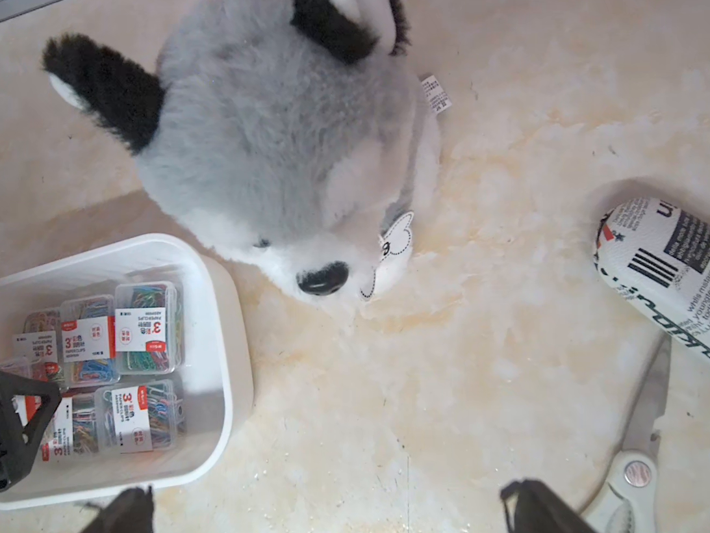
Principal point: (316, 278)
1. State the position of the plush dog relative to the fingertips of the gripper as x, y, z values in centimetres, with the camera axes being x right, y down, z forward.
-1.7, -9.3, 4.2
